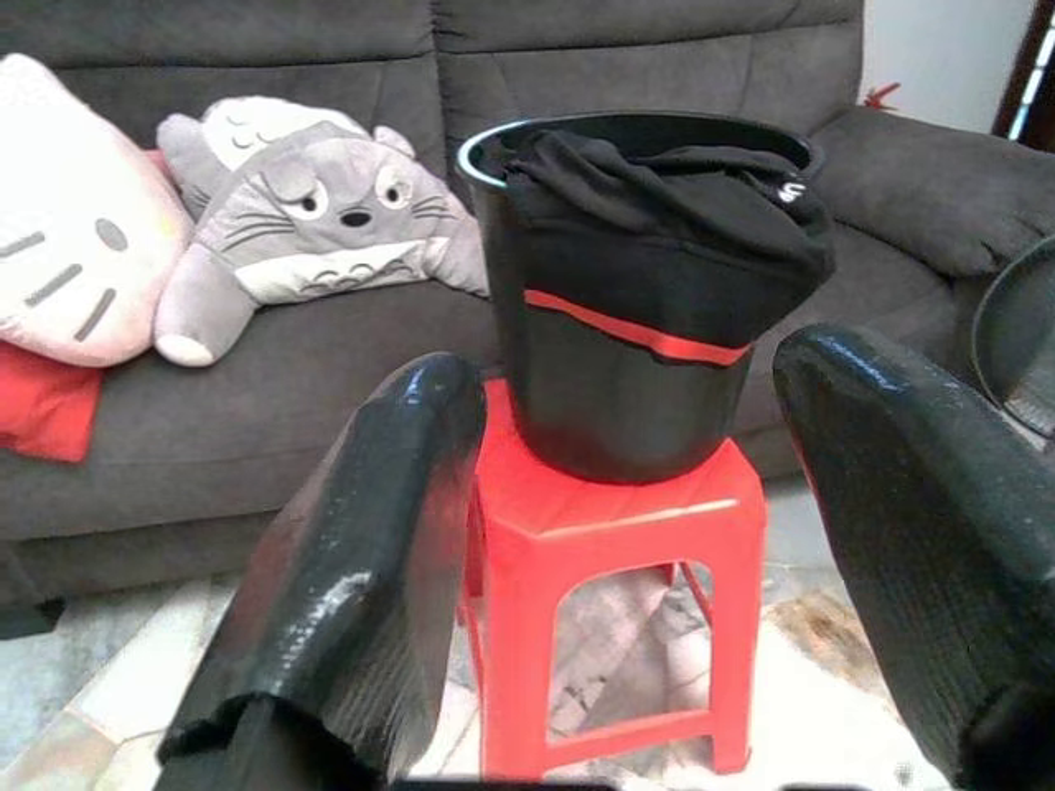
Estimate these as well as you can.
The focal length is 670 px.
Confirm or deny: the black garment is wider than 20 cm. no
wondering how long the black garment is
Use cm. 20.6 cm
